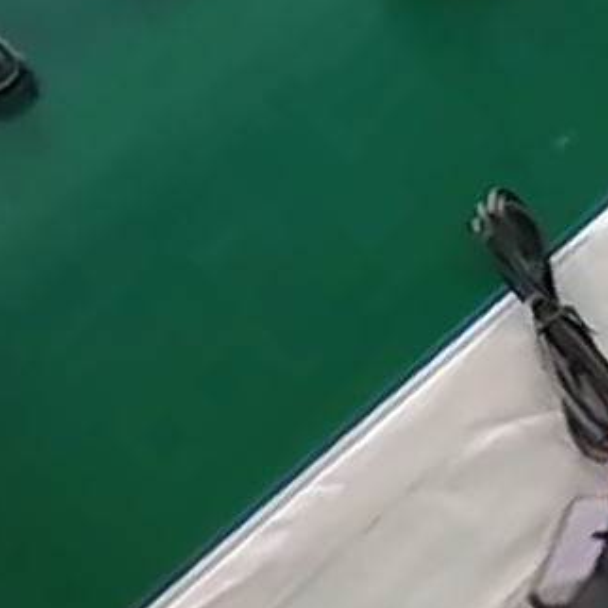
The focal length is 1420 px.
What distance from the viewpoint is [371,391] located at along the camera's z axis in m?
0.69

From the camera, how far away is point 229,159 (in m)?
0.70

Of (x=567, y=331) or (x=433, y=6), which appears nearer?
(x=567, y=331)

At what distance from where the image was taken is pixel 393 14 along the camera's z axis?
0.71 meters

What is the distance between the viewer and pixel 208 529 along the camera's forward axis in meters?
0.69

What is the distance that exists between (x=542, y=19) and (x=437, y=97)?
66 millimetres

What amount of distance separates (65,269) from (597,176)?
0.26 metres

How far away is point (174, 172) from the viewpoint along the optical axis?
2.312 ft

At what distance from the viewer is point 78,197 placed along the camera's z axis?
70.9 centimetres

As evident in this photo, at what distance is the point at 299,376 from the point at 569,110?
0.606ft

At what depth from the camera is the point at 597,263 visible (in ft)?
2.11

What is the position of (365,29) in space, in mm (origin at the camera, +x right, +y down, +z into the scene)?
(31, -137, 712)

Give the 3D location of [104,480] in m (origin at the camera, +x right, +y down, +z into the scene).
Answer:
(-0.094, 0.084, 0.691)

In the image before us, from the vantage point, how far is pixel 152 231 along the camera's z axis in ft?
2.31

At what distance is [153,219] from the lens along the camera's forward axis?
0.70 m

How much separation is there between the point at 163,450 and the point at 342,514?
12.7 cm

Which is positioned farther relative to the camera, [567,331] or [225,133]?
[225,133]

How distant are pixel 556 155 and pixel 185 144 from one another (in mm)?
180

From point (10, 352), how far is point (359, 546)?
20.7 centimetres

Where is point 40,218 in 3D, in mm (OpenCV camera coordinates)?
(-127, -42, 708)
